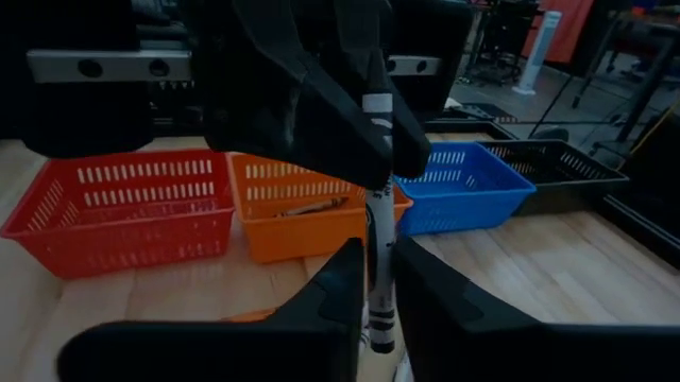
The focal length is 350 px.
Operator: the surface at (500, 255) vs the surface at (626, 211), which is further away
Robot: The surface at (626, 211), it's more distant.
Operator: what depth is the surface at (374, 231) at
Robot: Maybe 99 mm.
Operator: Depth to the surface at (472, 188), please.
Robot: The depth is 443 mm.
